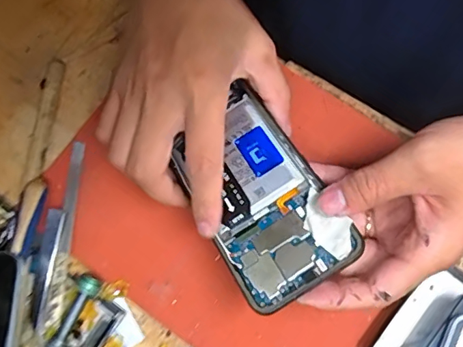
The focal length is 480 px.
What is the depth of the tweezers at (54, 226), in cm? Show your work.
Edge pixels: (82, 142), (34, 327)
Actual size parallel to the image plane ≈ 13.2 cm
Size in pixels = √((82 − 34)² + (327 − 142)²) = 191 px
Depth = focal length × actual size / size in pixels = 480 × 13.2 / 191 = 33.2 cm
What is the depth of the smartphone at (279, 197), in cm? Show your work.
Edge pixels: (231, 83), (351, 264)
Actual size parallel to the image plane ≈ 13.9 cm
Size in pixels = √((351 − 231)² + (264 − 83)²) = 217 px
Depth = focal length × actual size / size in pixels = 480 × 13.9 / 217 = 30.7 cm
